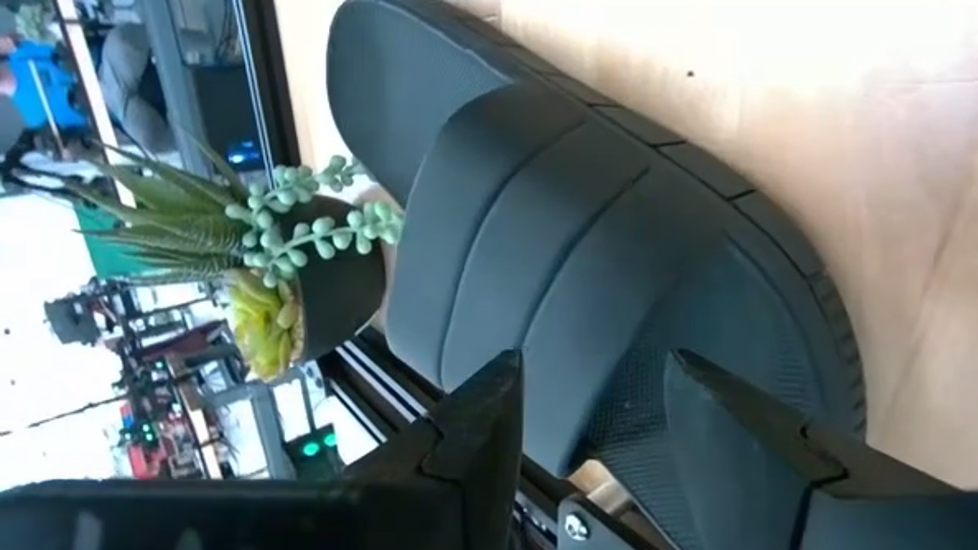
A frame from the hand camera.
The arm brings its fingertips to the shelved black slide at (598, 252) by translating the gripper 0.4 cm to the right, 2.2 cm up and 1.2 cm forward.
In the gripper's forward direction, the gap from the tips to the small potted plant at (280, 241) measures 17.2 cm.
The arm's lateral step to align the jaws with the small potted plant at (280, 241) is 14.3 cm to the left.
